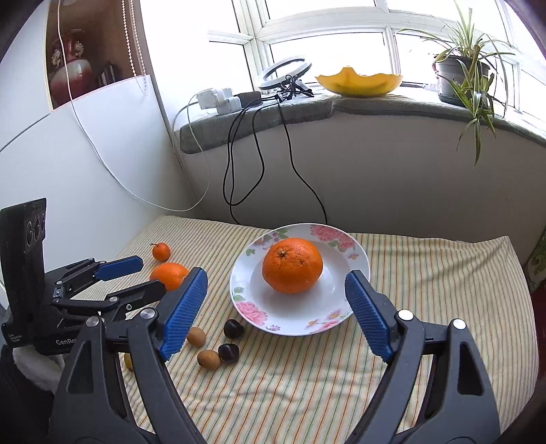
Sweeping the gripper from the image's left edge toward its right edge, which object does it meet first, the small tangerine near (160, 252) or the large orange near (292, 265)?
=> the small tangerine
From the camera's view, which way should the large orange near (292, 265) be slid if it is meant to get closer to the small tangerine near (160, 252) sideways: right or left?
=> left
